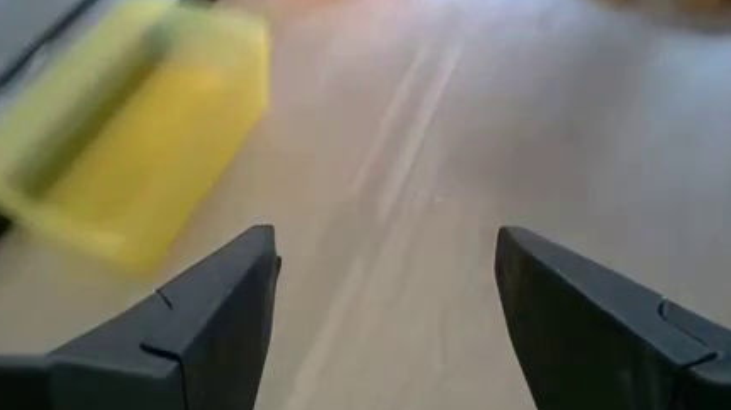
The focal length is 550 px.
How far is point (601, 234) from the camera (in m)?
0.329
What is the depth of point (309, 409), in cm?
28.7
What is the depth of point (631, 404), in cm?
6.4
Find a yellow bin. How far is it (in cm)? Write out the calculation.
Position in the image: (99, 161)
Opposite edges: (54, 63), (216, 178)
Span in the image = sqrt((216 - 54)^2 + (178 - 63)^2) = 199 px
Real span ≈ 13.6 cm
Distance from the camera = focal length * real span / span in the image = 550 * 13.6 / 199 = 37.6 cm
